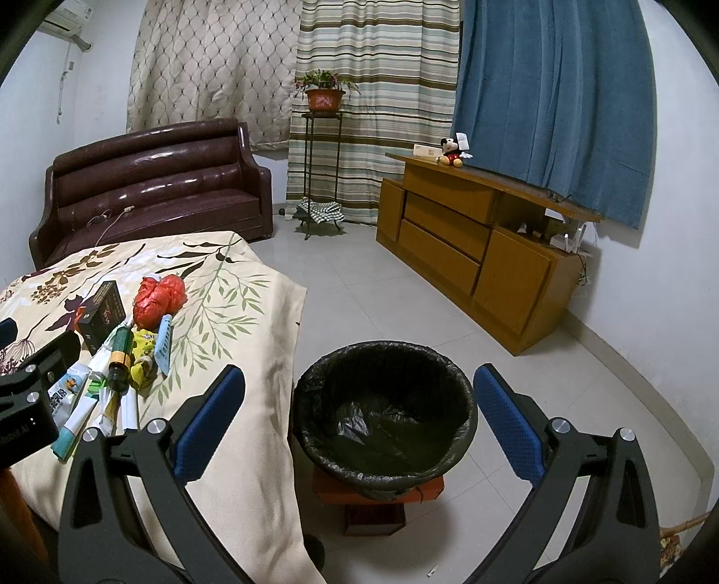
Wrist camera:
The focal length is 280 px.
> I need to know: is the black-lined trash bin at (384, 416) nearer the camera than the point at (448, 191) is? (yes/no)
Yes.
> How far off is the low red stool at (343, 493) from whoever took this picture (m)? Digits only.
0.41
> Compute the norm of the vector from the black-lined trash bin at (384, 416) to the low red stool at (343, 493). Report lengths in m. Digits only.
0.17
